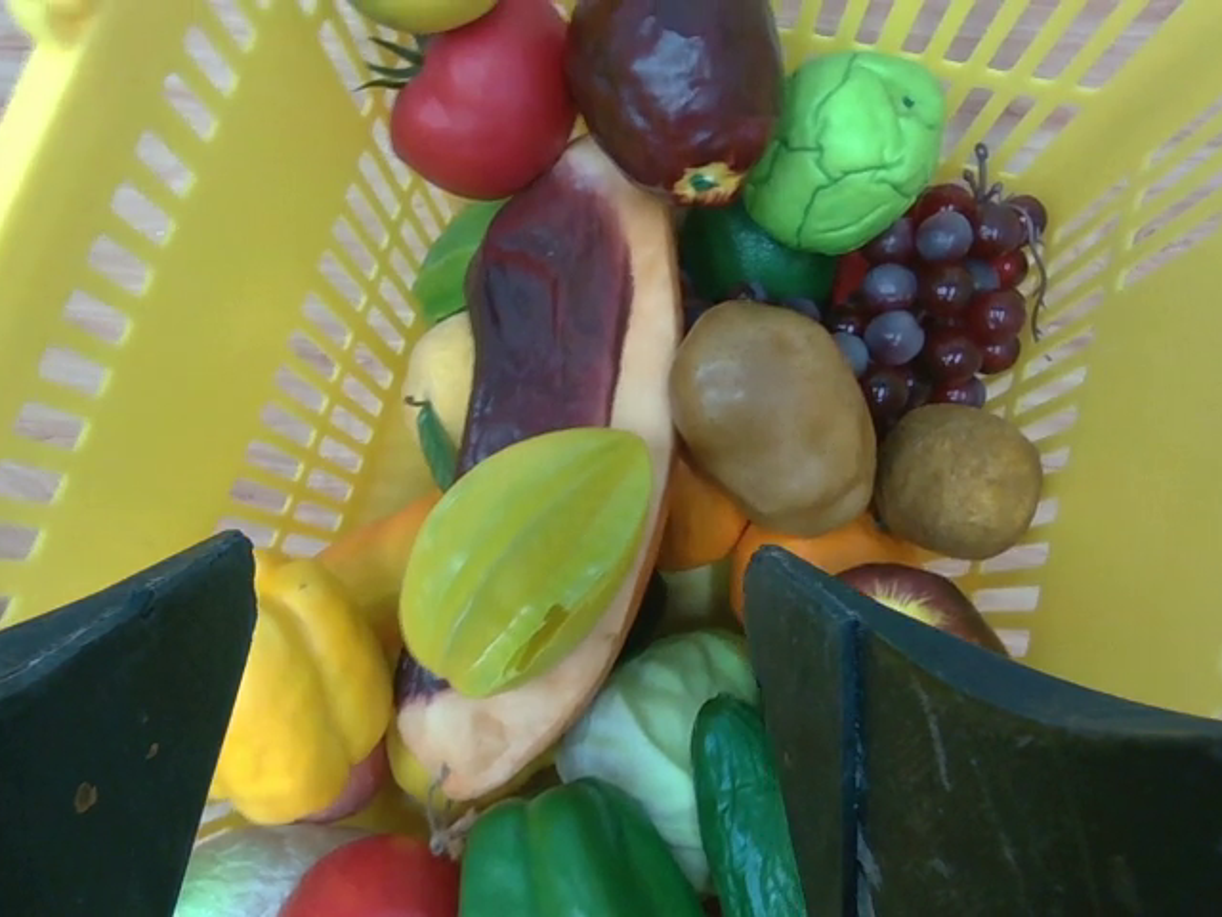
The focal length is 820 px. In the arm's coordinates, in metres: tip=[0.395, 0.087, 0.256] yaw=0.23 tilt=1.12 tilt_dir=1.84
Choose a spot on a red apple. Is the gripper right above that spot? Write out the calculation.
Red apple: at (905, 587)
Spot straight below the gripper: (547, 592)
Offset right in the image ≈ 0.110 m
Offset up in the image ≈ 0.001 m
Image right, in the arm's axes = (cos(yaw), sin(yaw)) = (cos(0.23), sin(0.23)) = (0.974, 0.228)
Image up, in the arm's axes = (-sin(yaw), cos(yaw)) = (-0.228, 0.974)
Move = offset right · image right + offset up · image up = 0.110 · (0.974, 0.228) + 0.001 · (-0.228, 0.974) = (0.107, 0.026) m
Goal = tip + move = (0.395, 0.087) + (0.107, 0.026) = (0.502, 0.113) m
Length of the move = √(0.107² + 0.026²) = 0.110 m
Lined up (within 0.02 m)? 0.110 ≥ 0.02, so no
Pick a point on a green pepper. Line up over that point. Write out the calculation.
Green pepper: at (569, 858)
Spot straight below the gripper: (547, 592)
Offset right in the image ≈ 0.006 m
Offset up in the image ≈ -0.075 m
Image right, in the arm's axes = (cos(yaw), sin(yaw)) = (cos(0.23), sin(0.23)) = (0.974, 0.228)
Image up, in the arm's axes = (-sin(yaw), cos(yaw)) = (-0.228, 0.974)
Move = offset right · image right + offset up · image up = 0.006 · (0.974, 0.228) + (-0.075) · (-0.228, 0.974) = (0.023, -0.072) m
Goal = tip + move = (0.395, 0.087) + (0.023, -0.072) = (0.418, 0.015) m
Length of the move = √(0.023² + (-0.072)²) = 0.076 m
Lined up before moving (within 0.02 m)? 0.076 ≥ 0.02, so no
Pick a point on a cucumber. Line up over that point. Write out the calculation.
Cucumber: at (749, 854)
Spot straight below the gripper: (547, 592)
Offset right in the image ≈ 0.057 m
Offset up in the image ≈ -0.075 m
Image right, in the arm's axes = (cos(yaw), sin(yaw)) = (cos(0.23), sin(0.23)) = (0.974, 0.228)
Image up, in the arm's axes = (-sin(yaw), cos(yaw)) = (-0.228, 0.974)
Move = offset right · image right + offset up · image up = 0.057 · (0.974, 0.228) + (-0.075) · (-0.228, 0.974) = (0.073, -0.060) m
Goal = tip + move = (0.395, 0.087) + (0.073, -0.060) = (0.468, 0.027) m
Length of the move = √(0.073² + (-0.060)²) = 0.094 m
Lined up before moving (within 0.02 m)? 0.094 ≥ 0.02, so no
